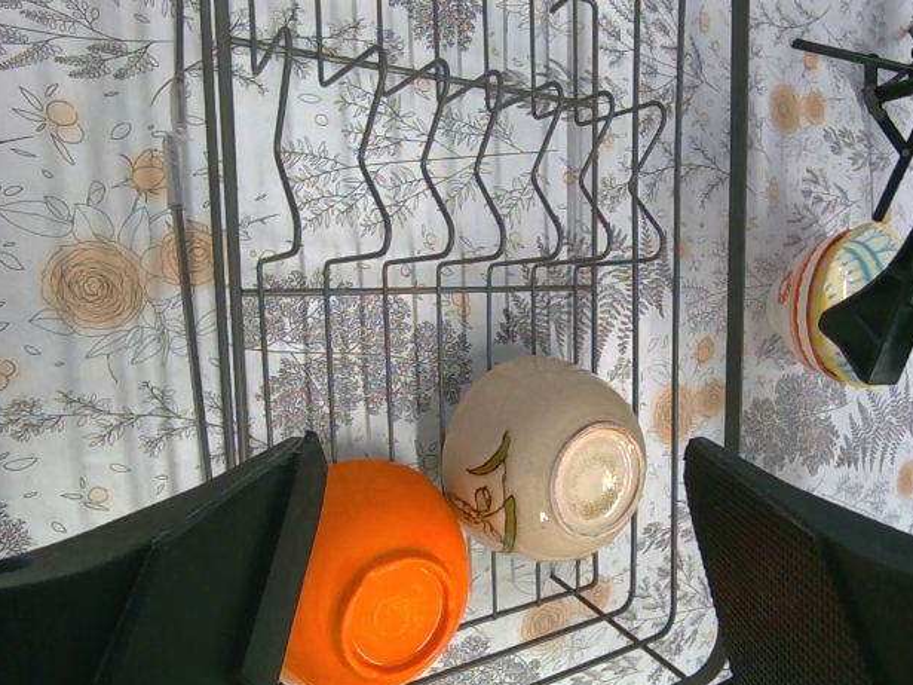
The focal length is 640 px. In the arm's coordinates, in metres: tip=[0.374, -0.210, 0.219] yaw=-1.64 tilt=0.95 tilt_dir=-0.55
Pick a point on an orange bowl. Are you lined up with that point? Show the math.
Orange bowl: pixel (382, 605)
Where the gripper would land if it went straight down: (282, 377)
Offset right in the image ≈ 0.021 m
Offset up in the image ≈ -0.094 m
Image right, in the arm's axes = (cos(yaw), sin(yaw)) = (cos(-1.64), sin(-1.64)) = (-0.069, -0.998)
Image up, in the arm's axes = (-sin(yaw), cos(yaw)) = (0.998, -0.069)
Move = offset right × image right + offset up × image up = 0.021 × (-0.069, -0.998) + (-0.094) × (0.998, -0.069) = (-0.095, -0.014) m
Goal = tip + move = (0.374, -0.210) + (-0.095, -0.014) = (0.279, -0.224) m
Length of the move = √((-0.095)² + (-0.014)²) = 0.096 m
Lined up (within 0.02 m)? 0.096 ≥ 0.02, so no
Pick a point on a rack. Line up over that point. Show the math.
Rack: pixel (438, 268)
Where the gripper would land if it went straight down: (282, 377)
Offset right in the image ≈ 0.086 m
Offset up in the image ≈ 0.058 m
Image right, in the arm's axes = (cos(yaw), sin(yaw)) = (cos(-1.64), sin(-1.64)) = (-0.069, -0.998)
Image up, in the arm's axes = (-sin(yaw), cos(yaw)) = (0.998, -0.069)
Move = offset right × image right + offset up × image up = 0.086 × (-0.069, -0.998) + 0.058 × (0.998, -0.069) = (0.052, -0.090) m
Goal = tip + move = (0.374, -0.210) + (0.052, -0.090) = (0.426, -0.300) m
Length of the move = √(0.052² + (-0.090)²) = 0.104 m
Lined up before the move (within 0.02 m)? 0.104 ≥ 0.02, so no
